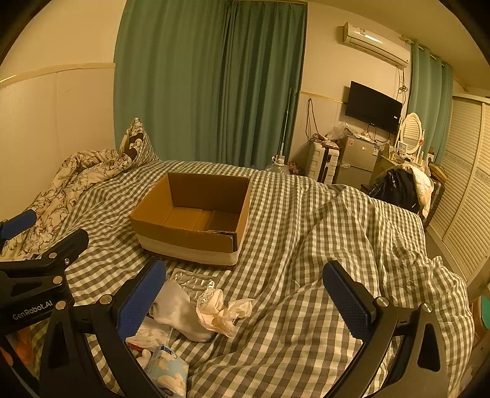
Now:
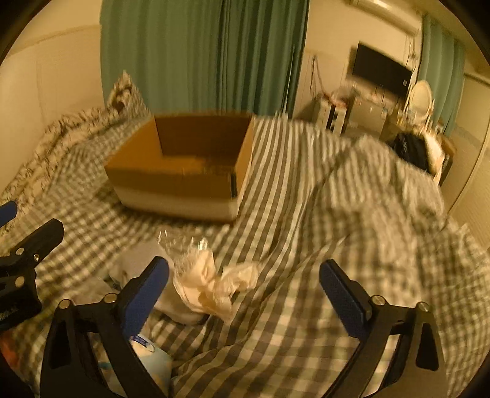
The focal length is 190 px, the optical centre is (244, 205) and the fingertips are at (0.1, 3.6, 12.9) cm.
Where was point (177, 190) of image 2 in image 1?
[192, 243]
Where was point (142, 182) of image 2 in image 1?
[163, 235]
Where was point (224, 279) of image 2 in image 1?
[230, 309]
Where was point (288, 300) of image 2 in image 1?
[272, 323]
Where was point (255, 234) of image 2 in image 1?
[250, 278]
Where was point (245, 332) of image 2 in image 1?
[242, 346]
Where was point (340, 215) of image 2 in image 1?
[317, 262]
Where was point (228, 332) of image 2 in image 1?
[231, 347]
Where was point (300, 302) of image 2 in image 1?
[280, 325]
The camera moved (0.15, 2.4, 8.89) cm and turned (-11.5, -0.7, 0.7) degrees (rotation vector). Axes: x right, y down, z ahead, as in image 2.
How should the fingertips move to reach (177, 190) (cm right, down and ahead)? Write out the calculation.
Match in image 1: (192, 243)
Lens distortion: small
Corrected for the turn = (192, 243) rotated by (11.5, 0.7, -0.7) degrees = (196, 205)
Disparity in x = 196 - 177 = 19 px
Pixels from centre = 196 - 244 = -48 px
Depth = (focal length * move right - pixels from centre * move ahead) / disparity = (190 * 0.15 - (-48) * 8.89) / 19 = (28.5 - (-426.72)) / 19 = 455.22 / 19 = 24.0 cm
Right of the camera ≈ -8.9 cm
Down from the camera ≈ -1.9 cm
From the fingertips = (right, down, depth) - fingertips = (-8.9, -1.9, 24.0) - (0.1, 3.6, 12.9) = (-9.0, -5.5, 11.1) cm
Between the fingers? no
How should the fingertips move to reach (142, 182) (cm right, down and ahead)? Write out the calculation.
Match in image 1: (163, 235)
Lens distortion: too large to triangulate
Depth by eye ≈ 24.5 cm
Right of the camera ≈ -14.8 cm
Down from the camera ≈ -3.3 cm
From the fingertips = (right, down, depth) - fingertips = (-14.8, -3.3, 24.5) - (0.1, 3.6, 12.9) = (-14.9, -6.9, 11.6) cm
Between the fingers? no
